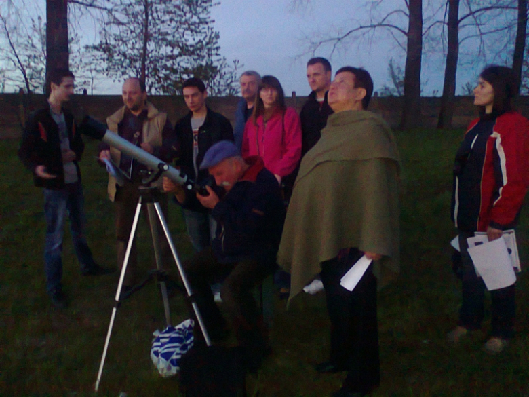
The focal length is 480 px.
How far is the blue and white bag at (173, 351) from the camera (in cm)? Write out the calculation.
Opposite edges: (169, 325), (169, 377)
Actual size ~ 34.8 cm
Size in pixels = 377 - 325 = 52 px
Depth = focal length * actual size / size in pixels = 480 * 34.8 / 52 = 321.2 cm
